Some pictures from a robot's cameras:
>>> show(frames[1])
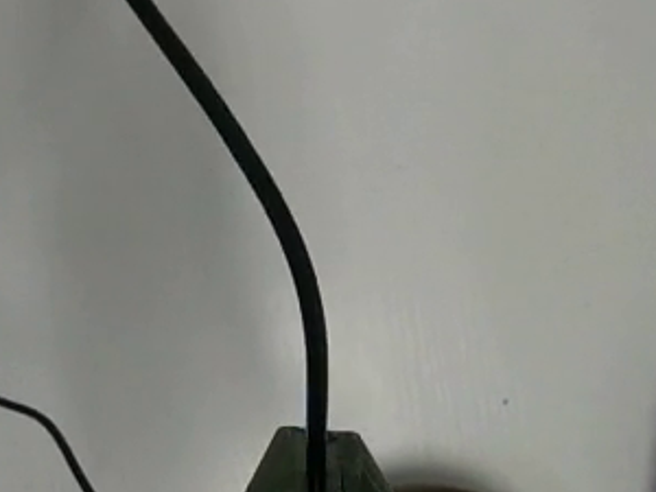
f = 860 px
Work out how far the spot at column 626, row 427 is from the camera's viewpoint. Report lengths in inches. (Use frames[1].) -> 15.0 inches
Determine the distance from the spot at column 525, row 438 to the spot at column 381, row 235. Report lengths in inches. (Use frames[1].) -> 4.4 inches
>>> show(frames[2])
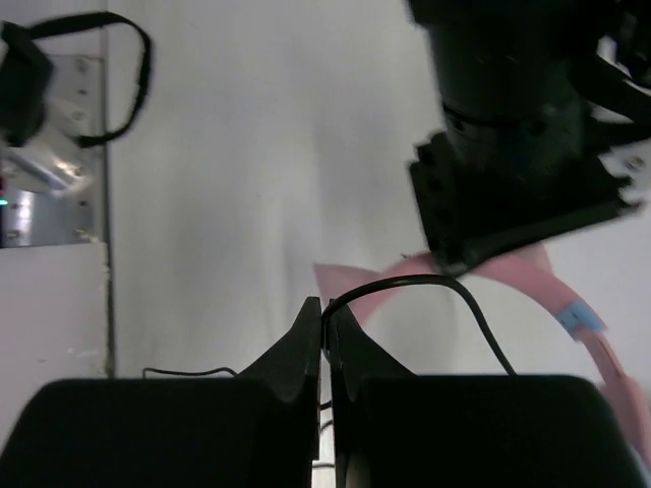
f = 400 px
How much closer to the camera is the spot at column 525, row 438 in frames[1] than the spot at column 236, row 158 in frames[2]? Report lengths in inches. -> 2.4 inches
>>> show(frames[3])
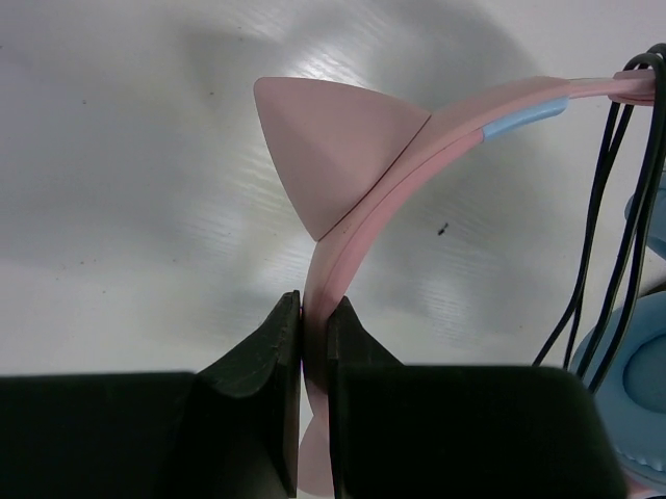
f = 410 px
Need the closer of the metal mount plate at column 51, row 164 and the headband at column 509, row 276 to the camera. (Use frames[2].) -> the headband
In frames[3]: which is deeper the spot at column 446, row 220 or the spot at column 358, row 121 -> the spot at column 446, row 220
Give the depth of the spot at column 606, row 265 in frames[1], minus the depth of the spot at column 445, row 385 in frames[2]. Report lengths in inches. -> 13.9 inches
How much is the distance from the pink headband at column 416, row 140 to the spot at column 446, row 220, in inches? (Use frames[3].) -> 6.3 inches
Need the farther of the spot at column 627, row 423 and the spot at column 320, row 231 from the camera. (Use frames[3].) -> the spot at column 627, row 423
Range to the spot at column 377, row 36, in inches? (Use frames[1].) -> 15.0 inches
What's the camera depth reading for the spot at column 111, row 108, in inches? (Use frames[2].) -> 16.7 inches
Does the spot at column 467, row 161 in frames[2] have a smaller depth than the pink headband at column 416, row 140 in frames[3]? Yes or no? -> no
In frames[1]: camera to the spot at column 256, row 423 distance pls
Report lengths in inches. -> 14.2 inches
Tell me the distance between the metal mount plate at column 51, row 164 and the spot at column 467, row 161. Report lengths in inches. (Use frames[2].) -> 14.9 inches
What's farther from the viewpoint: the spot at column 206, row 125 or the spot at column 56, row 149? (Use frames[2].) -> the spot at column 206, row 125
